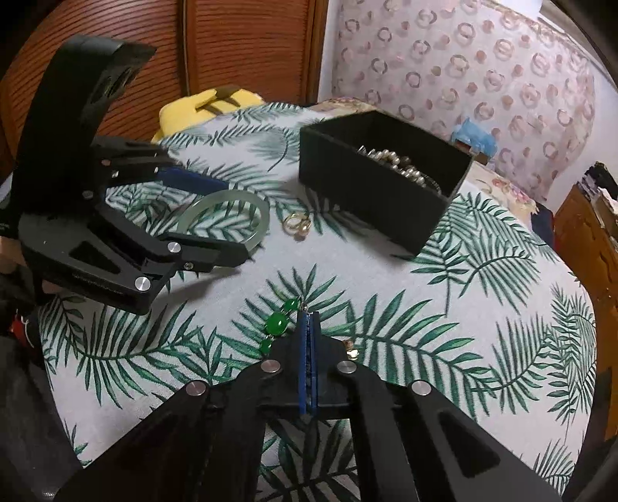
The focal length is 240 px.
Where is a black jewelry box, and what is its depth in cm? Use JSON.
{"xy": [406, 211], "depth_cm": 15.2}
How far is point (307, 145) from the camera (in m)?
0.178
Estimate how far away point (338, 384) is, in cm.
7.6
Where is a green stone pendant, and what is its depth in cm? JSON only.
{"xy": [277, 321], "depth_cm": 13.3}
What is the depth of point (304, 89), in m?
1.108
